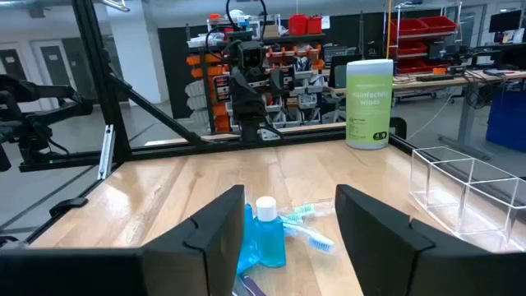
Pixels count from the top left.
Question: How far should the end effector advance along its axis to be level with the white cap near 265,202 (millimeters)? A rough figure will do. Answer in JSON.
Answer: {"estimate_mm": 165}

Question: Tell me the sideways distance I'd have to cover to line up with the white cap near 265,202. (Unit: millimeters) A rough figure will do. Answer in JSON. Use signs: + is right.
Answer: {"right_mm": -9}

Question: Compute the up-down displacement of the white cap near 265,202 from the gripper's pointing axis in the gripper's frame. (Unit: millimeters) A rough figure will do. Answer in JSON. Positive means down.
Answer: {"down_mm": 106}

